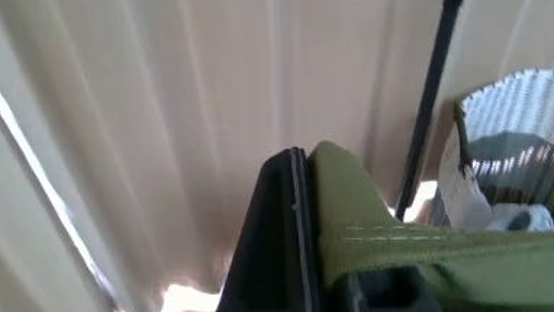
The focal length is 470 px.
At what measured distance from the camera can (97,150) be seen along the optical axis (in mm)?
757

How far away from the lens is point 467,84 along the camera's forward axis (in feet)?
3.531

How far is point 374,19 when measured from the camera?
2.857 ft

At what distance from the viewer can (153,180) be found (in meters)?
0.839

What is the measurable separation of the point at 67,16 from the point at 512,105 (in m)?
0.939

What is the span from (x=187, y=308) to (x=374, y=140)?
1.954ft

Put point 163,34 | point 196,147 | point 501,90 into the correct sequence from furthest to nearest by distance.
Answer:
point 501,90 > point 196,147 > point 163,34

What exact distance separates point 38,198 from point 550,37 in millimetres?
1136

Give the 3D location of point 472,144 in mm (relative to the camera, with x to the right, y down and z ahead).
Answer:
(455, -26, 1101)

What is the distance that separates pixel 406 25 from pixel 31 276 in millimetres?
856

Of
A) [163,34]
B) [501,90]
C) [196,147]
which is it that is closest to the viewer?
[163,34]

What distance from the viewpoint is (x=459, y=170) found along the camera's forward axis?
88.0 centimetres

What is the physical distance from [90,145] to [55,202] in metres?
0.115

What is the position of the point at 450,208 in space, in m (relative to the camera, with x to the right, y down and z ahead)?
(0.339, 0.103, 0.915)

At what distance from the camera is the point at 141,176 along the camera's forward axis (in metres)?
0.828

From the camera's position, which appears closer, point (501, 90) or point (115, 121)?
point (115, 121)

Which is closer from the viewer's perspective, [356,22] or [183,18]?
[183,18]

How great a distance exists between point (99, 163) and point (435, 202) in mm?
701

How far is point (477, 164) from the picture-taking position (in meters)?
1.152

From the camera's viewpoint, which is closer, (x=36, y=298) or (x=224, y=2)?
(x=224, y=2)

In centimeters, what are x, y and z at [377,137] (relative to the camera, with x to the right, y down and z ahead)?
(23.2, -4.1, 108.6)

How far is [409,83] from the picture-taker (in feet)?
3.307

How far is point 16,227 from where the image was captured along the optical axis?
2.576ft
